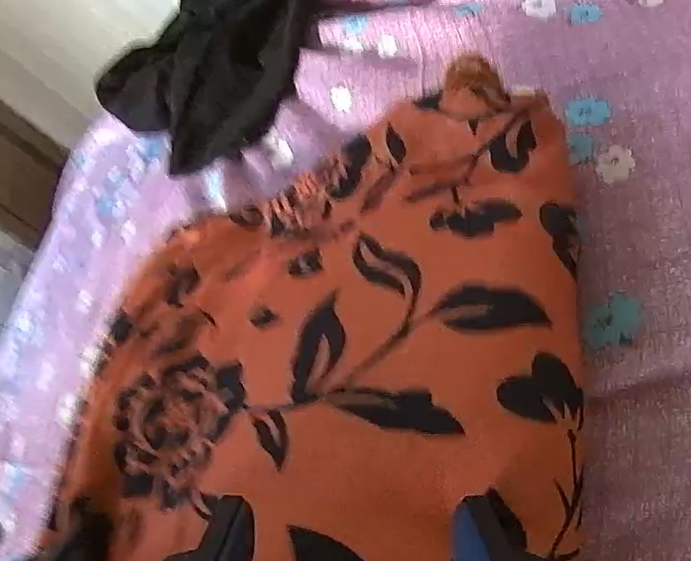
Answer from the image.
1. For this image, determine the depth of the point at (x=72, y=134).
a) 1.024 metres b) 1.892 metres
a) 1.024 metres
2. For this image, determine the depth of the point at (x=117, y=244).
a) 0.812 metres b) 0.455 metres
b) 0.455 metres
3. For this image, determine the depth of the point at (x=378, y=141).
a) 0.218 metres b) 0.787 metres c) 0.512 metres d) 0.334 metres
a) 0.218 metres
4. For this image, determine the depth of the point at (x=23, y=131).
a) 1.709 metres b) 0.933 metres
b) 0.933 metres
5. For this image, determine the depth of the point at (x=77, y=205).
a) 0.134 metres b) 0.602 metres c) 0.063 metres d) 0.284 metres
b) 0.602 metres
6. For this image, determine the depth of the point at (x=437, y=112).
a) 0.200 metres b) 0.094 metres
a) 0.200 metres
